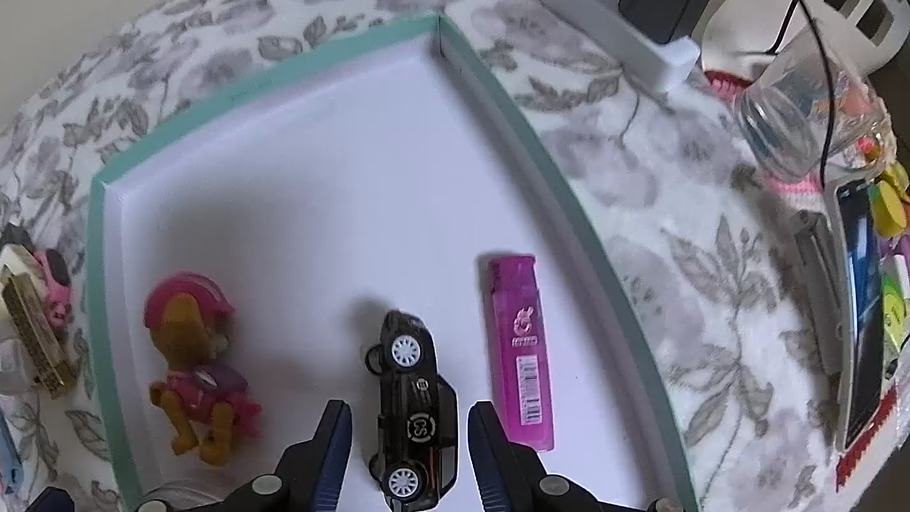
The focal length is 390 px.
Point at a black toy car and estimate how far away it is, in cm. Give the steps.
Position in the image: (418, 427)
Edge pixels: (379, 414), (456, 412)
Apparent span = √((456 − 379)² + (414 − 412)²) = 77 px
True span ≈ 2.6 cm
Depth = focal length × true span / apparent span = 390 × 2.6 / 77 = 13.2 cm
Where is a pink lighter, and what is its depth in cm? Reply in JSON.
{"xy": [521, 352], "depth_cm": 14.6}
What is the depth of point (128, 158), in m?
0.18
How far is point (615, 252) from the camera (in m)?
0.17
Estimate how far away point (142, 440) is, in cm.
15.7
